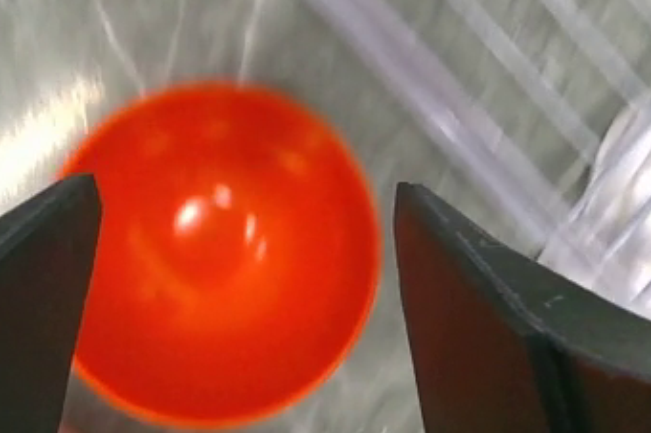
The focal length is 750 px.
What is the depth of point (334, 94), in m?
0.309
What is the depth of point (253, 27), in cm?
30.4
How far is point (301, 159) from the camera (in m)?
0.269
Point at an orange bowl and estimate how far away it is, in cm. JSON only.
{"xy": [236, 261], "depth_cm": 28.2}
